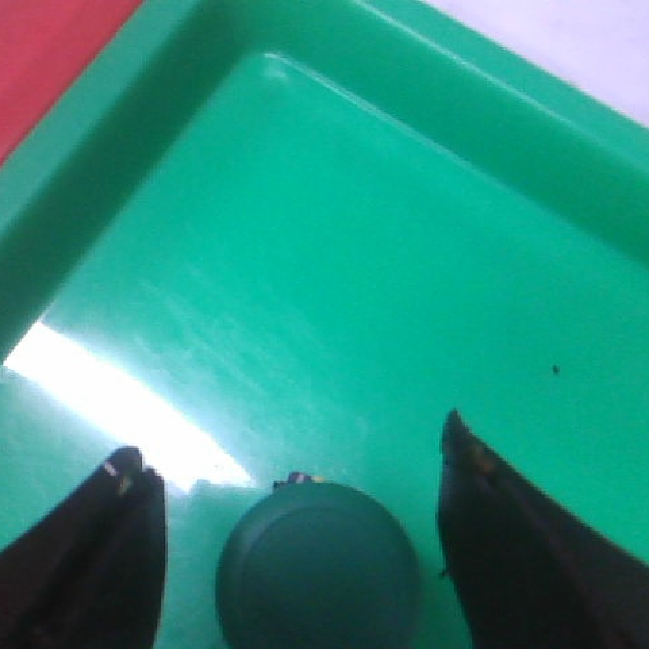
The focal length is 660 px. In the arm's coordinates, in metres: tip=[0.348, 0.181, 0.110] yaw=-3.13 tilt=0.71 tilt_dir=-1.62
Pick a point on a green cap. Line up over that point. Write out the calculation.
Green cap: at (317, 569)
Going straight down, the gripper lands at: (299, 497)
Gap right in the picture: about 0.003 m
Gap up in the picture: about -0.013 m
Picture right, in the arm's axes = (cos(yaw), sin(yaw)) = (cos(-3.13), sin(-3.13)) = (-1.000, -0.012)
Picture up, in the arm's axes = (-sin(yaw), cos(yaw)) = (0.012, -1.000)
Move = gap right * picture right + gap up * picture up = 0.003 * (-1.000, -0.012) + (-0.013) * (0.012, -1.000) = (-0.003, 0.013) m
New position = tip + move = (0.348, 0.181) + (-0.003, 0.013) = (0.345, 0.194) m
Length of the move = sqrt((-0.003)^2 + 0.013^2) = 0.013 m
Already lined up (within 0.02 m)? 0.013 < 0.02, so yes
